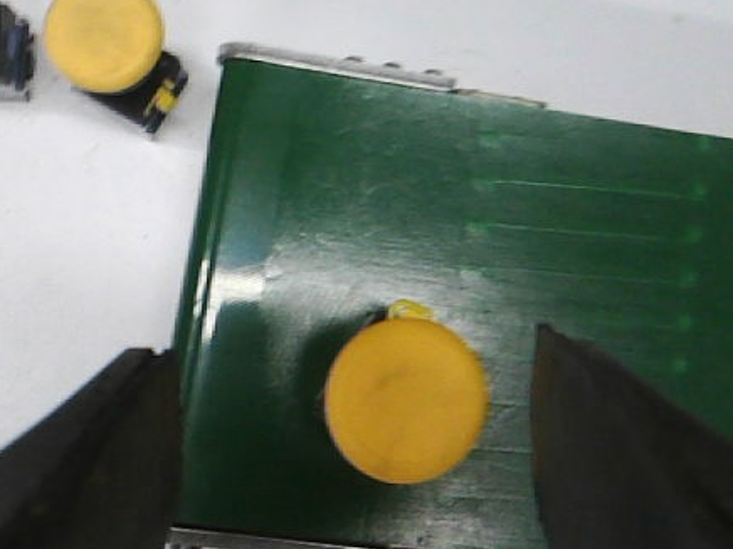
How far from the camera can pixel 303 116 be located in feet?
0.881

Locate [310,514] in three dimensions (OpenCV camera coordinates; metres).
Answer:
(-0.018, 0.075, 0.265)

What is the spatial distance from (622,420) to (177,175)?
0.267m

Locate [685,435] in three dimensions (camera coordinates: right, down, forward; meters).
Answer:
(0.034, 0.017, 0.092)

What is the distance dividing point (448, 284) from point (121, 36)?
0.133 m

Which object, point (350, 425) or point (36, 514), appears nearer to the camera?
point (36, 514)

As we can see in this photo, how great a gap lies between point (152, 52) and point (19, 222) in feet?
0.356

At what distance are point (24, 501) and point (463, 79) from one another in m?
0.298

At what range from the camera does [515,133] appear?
27.6 centimetres

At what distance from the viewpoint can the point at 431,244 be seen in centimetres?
27.3

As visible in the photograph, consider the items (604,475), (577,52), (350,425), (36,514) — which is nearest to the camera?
(36,514)

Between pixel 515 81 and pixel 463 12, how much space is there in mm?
37

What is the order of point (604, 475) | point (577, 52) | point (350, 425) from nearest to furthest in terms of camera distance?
point (604, 475), point (350, 425), point (577, 52)

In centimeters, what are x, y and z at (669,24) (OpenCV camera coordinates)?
(13.3, -11.0, 35.8)

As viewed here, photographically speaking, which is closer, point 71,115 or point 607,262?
point 607,262

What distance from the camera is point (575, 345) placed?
4.56 inches

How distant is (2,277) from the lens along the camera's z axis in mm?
327

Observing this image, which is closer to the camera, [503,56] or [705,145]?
[705,145]

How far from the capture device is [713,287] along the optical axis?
0.924ft

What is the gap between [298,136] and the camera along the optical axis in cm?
26.8

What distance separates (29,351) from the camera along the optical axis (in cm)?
32.7

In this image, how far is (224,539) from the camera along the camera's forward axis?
26.1cm

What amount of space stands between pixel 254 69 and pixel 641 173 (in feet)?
0.442
